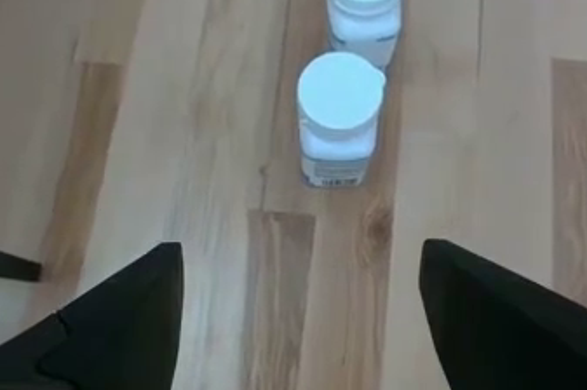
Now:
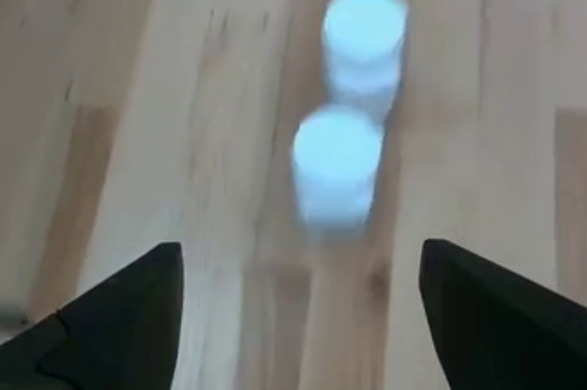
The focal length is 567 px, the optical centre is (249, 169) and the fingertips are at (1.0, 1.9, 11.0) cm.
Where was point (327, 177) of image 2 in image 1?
[329, 125]
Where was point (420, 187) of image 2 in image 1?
[420, 137]
